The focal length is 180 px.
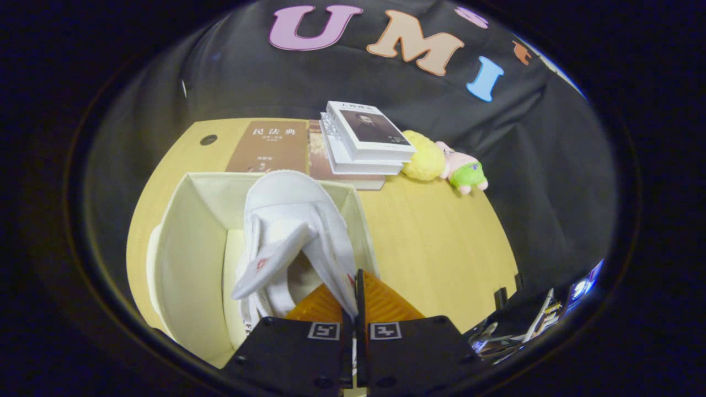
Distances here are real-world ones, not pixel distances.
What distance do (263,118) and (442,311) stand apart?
82.3 centimetres

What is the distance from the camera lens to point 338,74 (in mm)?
511

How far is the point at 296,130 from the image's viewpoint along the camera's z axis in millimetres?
434

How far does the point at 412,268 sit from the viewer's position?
0.348 meters

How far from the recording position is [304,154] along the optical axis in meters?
0.383

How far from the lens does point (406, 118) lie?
28.14 inches

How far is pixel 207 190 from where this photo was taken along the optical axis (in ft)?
0.541

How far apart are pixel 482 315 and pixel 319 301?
51.2 cm

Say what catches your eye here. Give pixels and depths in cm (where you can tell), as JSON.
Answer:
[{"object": "open cream storage box", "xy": [187, 242]}, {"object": "brown book", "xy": [270, 146], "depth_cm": 36.7}, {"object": "white shoe", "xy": [292, 221]}, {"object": "yellow plush toy", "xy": [425, 157], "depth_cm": 45.1}, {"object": "pink-and-green plush", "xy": [466, 168], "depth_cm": 51.5}, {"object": "wooden table", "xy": [441, 242], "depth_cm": 41.1}]

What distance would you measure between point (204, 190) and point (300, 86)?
631mm

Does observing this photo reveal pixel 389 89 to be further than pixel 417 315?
Yes

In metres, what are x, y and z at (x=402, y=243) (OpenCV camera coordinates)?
(0.100, 0.096, 0.378)

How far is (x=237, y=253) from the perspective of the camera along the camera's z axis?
0.778 feet

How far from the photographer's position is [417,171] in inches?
18.33

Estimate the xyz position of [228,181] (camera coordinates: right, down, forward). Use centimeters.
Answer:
(-14.7, -3.1, 16.7)

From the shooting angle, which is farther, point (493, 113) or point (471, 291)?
point (493, 113)

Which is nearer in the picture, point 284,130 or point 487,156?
point 284,130

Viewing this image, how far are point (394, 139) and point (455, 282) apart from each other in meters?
0.429
